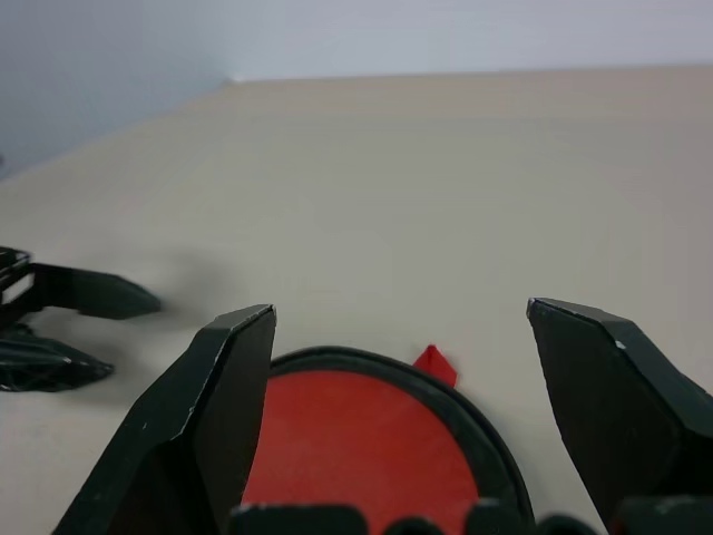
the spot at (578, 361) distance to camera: 3.2 inches
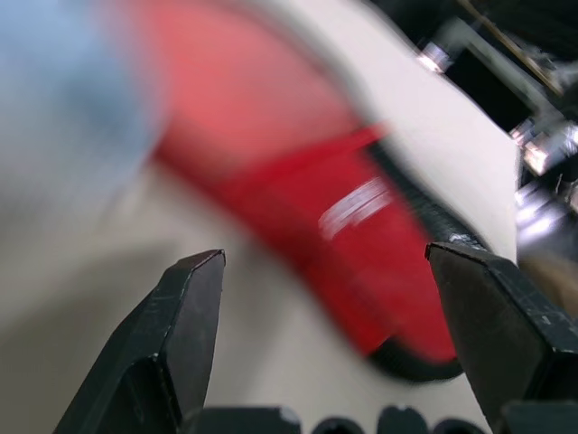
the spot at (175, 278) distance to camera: 3.0 inches
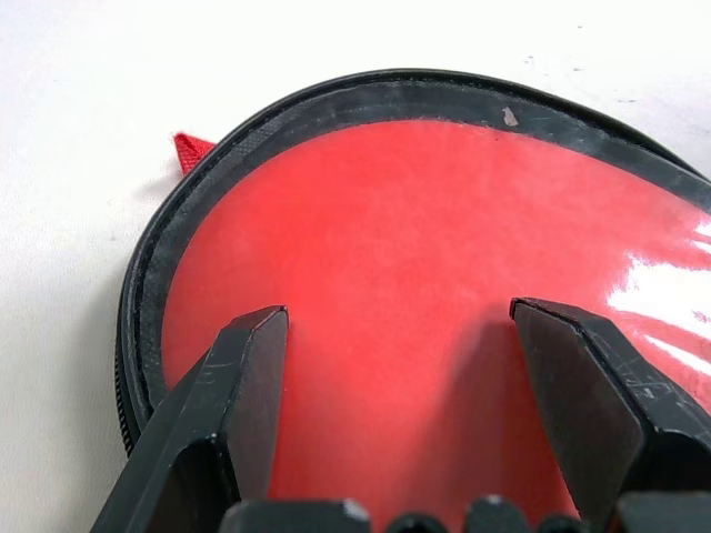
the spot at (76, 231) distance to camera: 5.4 inches
